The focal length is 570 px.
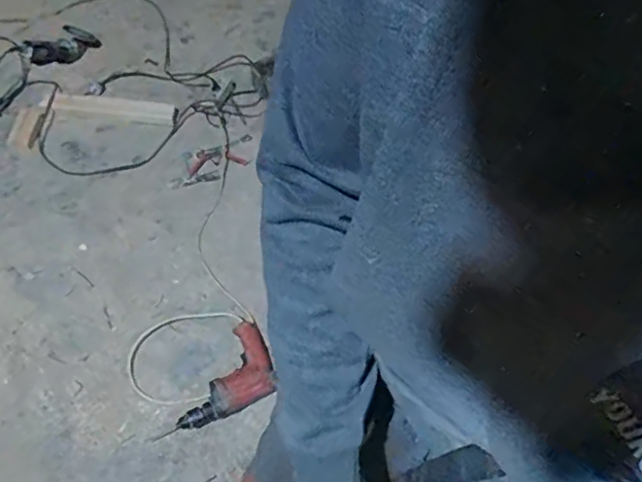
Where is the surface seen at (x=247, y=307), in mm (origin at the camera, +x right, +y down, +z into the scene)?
(-203, 182, 1551)

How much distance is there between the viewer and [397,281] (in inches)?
12.54

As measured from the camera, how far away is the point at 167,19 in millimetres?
2218

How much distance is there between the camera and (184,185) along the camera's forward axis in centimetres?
178.6

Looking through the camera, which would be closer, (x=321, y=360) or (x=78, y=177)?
(x=321, y=360)

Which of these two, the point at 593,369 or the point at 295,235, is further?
the point at 295,235

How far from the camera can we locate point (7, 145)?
178.3cm

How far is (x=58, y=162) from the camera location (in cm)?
177.7

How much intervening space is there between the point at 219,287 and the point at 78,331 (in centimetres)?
39.1

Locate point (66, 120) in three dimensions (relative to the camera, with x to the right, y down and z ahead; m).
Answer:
(-0.849, -0.400, 1.865)

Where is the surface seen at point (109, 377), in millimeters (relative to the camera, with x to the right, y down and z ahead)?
(-541, 348, 1432)

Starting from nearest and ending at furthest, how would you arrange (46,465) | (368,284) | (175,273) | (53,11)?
(368,284) → (46,465) → (175,273) → (53,11)

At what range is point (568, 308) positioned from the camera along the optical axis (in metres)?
0.264

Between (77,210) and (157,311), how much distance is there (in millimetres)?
428

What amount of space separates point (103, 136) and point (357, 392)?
5.402 ft

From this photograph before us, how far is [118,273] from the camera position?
5.180 feet

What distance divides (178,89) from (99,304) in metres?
0.869

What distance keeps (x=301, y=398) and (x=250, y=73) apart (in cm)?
178.2

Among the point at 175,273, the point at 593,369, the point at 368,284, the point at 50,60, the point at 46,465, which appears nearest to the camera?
the point at 593,369

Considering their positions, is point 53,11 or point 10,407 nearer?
point 10,407

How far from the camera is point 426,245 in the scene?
0.298 m

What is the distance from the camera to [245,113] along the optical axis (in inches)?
77.74

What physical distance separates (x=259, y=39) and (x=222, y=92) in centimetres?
40.3
